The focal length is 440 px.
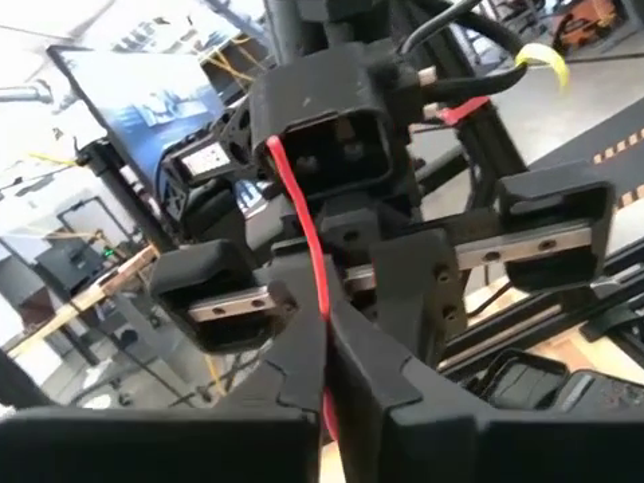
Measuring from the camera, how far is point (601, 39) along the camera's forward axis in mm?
4272

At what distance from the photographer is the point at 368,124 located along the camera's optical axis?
14.8 centimetres

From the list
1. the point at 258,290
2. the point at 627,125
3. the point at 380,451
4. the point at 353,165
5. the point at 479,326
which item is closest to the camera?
the point at 380,451

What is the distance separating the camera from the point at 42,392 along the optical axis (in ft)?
5.978

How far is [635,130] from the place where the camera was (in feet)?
8.307

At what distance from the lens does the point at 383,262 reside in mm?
159

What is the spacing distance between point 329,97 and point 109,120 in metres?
0.859

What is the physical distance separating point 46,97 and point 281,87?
524.0cm

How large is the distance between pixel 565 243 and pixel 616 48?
15.613ft

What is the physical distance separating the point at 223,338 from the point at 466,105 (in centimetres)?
40.5

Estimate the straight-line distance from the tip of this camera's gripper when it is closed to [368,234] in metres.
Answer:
0.064

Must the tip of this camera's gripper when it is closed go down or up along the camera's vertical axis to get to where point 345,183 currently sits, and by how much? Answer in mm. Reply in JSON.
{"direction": "up", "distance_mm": 43}

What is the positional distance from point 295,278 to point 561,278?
0.361 feet

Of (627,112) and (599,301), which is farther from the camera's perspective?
(627,112)

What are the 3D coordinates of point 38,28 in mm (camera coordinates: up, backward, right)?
(1950, -3774, -2598)

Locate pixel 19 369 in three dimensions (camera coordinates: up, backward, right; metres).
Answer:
(-0.550, -1.751, -1.298)

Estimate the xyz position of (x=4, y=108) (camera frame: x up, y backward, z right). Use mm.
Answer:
(1368, -4183, -3243)

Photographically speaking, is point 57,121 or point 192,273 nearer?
point 192,273

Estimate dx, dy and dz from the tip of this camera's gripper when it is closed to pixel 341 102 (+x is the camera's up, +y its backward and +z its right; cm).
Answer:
(6.6, -3.4, 0.4)

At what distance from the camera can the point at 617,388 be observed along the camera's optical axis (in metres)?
0.459

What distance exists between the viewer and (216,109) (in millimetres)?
1426

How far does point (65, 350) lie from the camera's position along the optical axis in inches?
166.15

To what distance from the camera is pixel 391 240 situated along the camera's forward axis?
0.523 feet

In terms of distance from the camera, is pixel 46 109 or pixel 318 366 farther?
pixel 46 109

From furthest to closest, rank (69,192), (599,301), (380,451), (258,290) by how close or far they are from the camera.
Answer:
1. (69,192)
2. (599,301)
3. (258,290)
4. (380,451)

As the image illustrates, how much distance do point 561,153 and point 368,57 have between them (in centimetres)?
309.0

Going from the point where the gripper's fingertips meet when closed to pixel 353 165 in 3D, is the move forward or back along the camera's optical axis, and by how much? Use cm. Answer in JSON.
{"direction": "forward", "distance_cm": 5.5}
